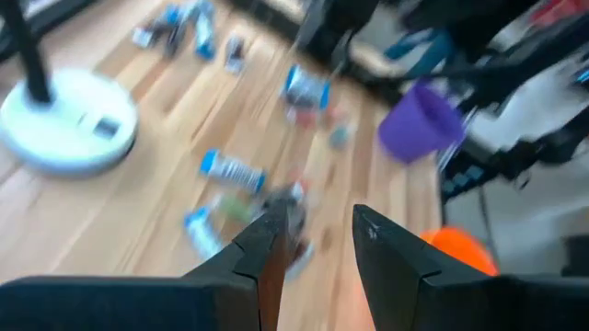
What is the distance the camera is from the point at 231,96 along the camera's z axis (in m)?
0.508

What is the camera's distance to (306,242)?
43.1cm

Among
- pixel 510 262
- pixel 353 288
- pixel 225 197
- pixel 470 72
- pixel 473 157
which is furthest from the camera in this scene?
pixel 510 262

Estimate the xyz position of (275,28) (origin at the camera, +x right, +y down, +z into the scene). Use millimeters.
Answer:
(-46, -309, 658)

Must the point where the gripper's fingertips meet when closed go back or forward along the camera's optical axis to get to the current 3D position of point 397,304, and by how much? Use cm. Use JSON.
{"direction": "back", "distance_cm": 3.8}

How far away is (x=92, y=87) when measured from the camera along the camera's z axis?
0.364 meters

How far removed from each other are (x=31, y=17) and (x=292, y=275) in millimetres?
485

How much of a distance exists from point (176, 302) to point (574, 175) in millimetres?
2825

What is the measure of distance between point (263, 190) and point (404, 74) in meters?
0.456

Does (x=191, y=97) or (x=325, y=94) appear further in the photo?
(x=325, y=94)

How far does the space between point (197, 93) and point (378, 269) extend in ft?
1.508

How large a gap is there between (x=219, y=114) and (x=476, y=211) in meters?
2.420

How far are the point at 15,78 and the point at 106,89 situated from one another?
0.101m

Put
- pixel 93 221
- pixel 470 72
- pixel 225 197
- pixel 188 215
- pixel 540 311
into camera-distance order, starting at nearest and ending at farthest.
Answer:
1. pixel 540 311
2. pixel 93 221
3. pixel 188 215
4. pixel 225 197
5. pixel 470 72

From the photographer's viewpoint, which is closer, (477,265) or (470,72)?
(477,265)

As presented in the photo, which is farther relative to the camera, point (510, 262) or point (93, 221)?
point (510, 262)

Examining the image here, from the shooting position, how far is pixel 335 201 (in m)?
0.505

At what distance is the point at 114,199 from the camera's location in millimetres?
345

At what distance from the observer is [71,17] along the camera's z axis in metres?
0.431

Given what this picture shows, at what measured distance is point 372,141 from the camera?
0.636 meters

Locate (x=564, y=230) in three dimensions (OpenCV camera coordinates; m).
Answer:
(1.766, 0.411, 1.942)

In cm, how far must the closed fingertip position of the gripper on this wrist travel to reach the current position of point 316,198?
38.1

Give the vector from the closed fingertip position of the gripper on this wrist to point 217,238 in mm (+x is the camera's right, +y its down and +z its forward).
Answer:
(-109, 70, 265)

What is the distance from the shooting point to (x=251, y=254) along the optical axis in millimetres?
68

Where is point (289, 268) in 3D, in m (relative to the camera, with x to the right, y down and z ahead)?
(-0.010, 0.135, 0.399)

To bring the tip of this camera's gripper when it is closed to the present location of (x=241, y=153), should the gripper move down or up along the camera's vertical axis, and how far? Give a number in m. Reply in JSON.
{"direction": "up", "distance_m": 0.042}

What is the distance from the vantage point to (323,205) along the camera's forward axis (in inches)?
19.28
